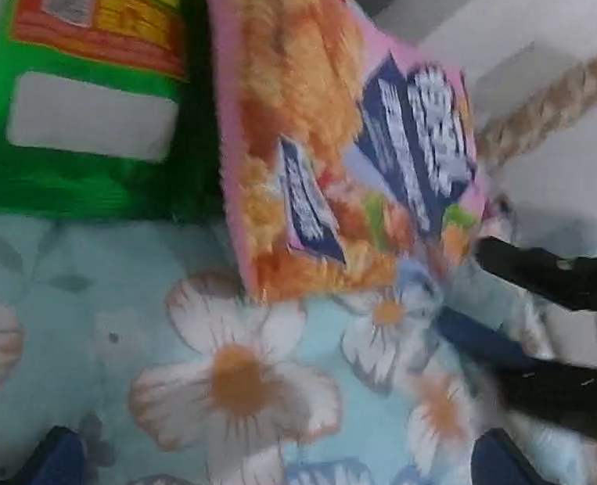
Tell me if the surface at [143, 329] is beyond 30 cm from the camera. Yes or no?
No
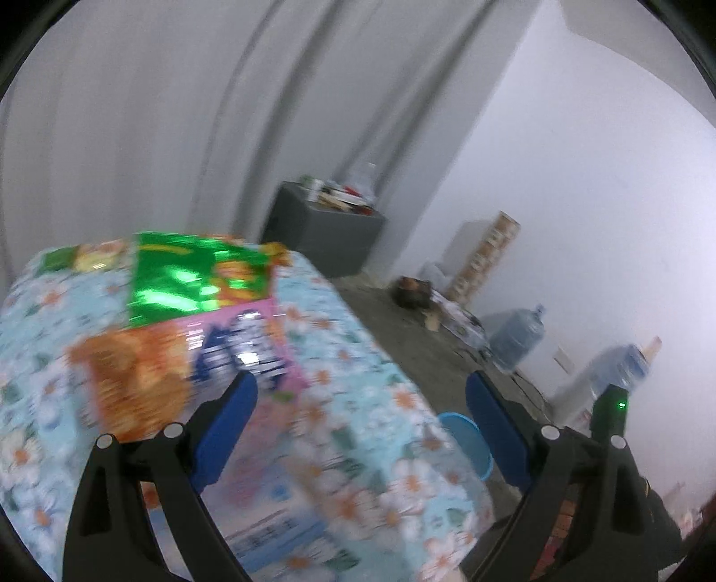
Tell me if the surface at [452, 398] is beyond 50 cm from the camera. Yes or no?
Yes
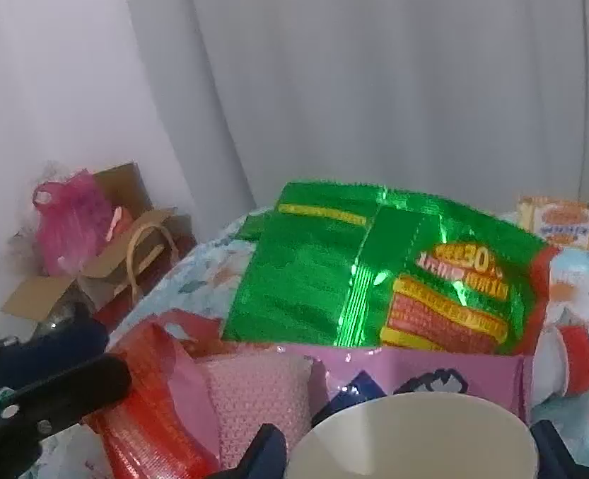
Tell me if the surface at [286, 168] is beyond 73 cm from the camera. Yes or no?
Yes
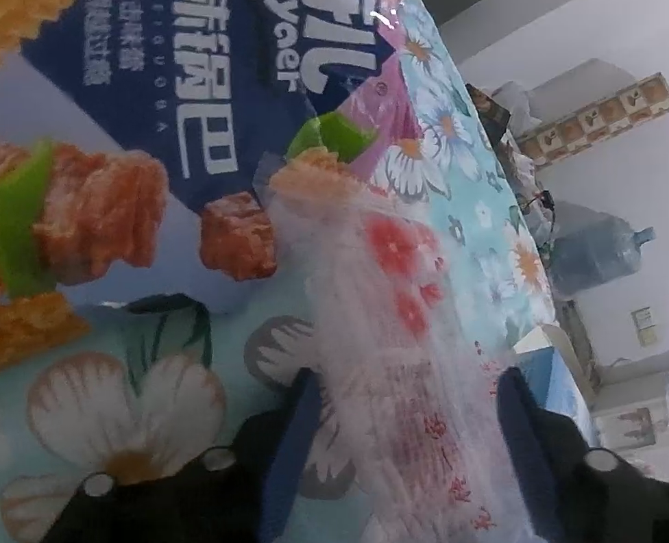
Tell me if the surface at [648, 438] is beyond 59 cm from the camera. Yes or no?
Yes
